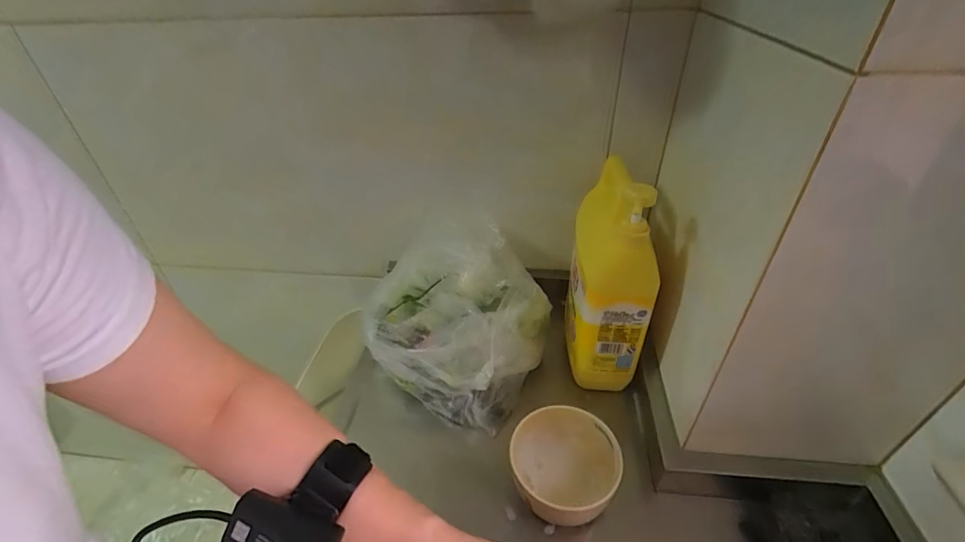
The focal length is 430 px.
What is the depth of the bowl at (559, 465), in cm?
44.9
